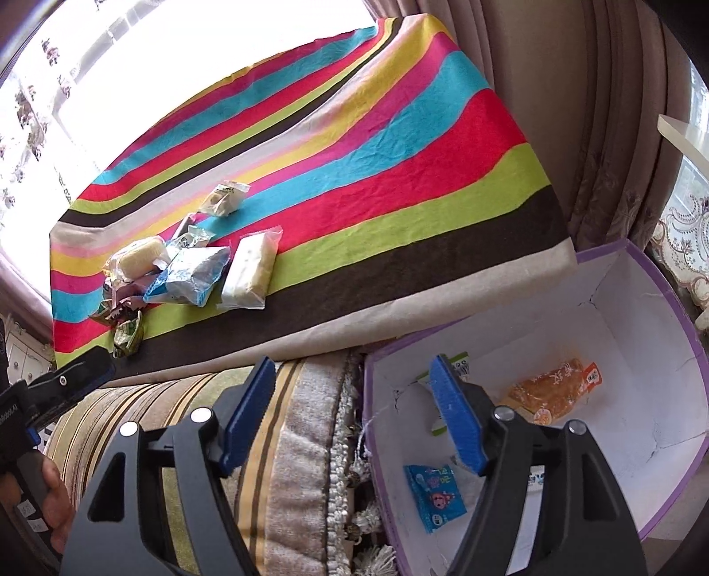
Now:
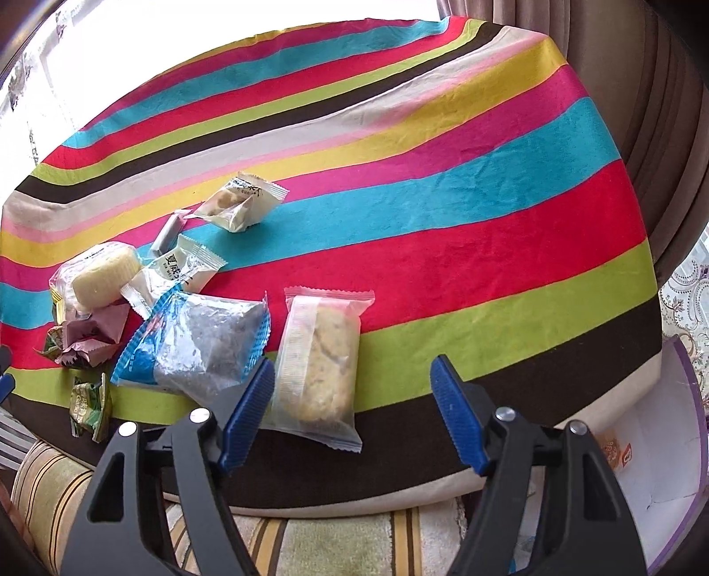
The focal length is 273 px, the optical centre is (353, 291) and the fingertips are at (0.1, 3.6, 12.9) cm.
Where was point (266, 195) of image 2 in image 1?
[237, 191]
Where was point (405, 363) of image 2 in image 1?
[300, 264]
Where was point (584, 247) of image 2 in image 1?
[463, 169]
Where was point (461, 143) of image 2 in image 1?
[369, 124]
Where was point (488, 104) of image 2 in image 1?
[386, 88]
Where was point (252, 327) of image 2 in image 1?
[221, 259]
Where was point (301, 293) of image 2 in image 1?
[247, 236]
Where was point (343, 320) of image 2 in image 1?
[262, 242]
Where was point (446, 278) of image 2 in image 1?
[337, 214]
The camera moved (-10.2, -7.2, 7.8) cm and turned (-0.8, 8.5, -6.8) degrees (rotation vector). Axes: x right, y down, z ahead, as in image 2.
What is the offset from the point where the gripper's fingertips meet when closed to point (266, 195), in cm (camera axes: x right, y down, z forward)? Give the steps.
Match in image 1: (237, 191)
Lens distortion: too large to triangulate
Estimated depth: about 19.7 cm
Right of the camera: about -6.9 cm
Down from the camera: about -7.6 cm
From the fingertips = (right, down, depth) - fingertips = (-6.9, -7.6, 19.7) - (0.1, 3.6, 12.9) = (-7.0, -11.2, 6.8) cm
Between the fingers? no
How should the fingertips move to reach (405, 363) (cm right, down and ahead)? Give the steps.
Match in image 1: (300, 264)
Lens distortion: small
With the camera's turn undone = (300, 264) rotated by (0.8, -8.5, 6.8) degrees = (260, 250)
Shift in x = 260 - 405 = -145 px
Pixels from centre = 260 - 353 = -93 px
Depth = (focal length * move right - pixels from centre * move ahead) / shift = (273 * (-10.2) - (-93) * 7.8) / (-145) = (-2784.6 - (-725.4)) / (-145) = -2059.2 / (-145) = 14.2 cm
Right of the camera = (x - centre x) * depth / focal length = (405 - 353) * 14.2 / 273 = 2.7 cm
Down from the camera = (y - centre y) * depth / focal length = (363 - 291) * 14.2 / 273 = 3.7 cm
From the fingertips = (right, down, depth) - fingertips = (2.7, 3.7, 14.2) - (0.1, 3.6, 12.9) = (2.6, 0.1, 1.3) cm
Between the fingers? maybe
